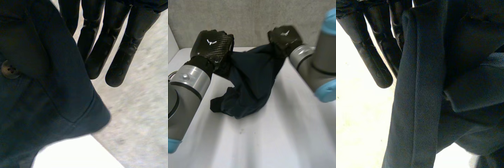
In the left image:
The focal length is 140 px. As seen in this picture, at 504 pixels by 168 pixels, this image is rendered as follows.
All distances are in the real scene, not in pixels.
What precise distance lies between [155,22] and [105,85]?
30.7 centimetres

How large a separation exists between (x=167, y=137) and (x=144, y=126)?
0.075 metres

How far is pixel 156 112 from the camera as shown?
52.4 cm

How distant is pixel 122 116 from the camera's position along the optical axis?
0.568 m

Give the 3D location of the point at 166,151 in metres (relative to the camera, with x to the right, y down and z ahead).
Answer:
(0.287, 0.237, 0.506)

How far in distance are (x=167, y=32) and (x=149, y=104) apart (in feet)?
0.890

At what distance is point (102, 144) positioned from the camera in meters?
0.592

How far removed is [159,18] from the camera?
1.770 feet

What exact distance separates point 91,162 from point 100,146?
13.5cm

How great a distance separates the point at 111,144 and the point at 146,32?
1.542 feet

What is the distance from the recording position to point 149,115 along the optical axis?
532mm

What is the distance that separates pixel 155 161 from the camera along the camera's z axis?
20.34 inches

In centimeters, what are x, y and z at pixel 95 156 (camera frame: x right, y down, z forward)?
(4.1, 25.8, 49.3)

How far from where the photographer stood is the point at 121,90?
0.575 m

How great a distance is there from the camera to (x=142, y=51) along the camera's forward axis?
55.4 cm

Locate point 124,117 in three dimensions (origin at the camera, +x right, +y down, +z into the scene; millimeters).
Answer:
(159, 132, 566)

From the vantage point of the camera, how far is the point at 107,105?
594mm

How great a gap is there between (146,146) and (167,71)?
0.285 metres
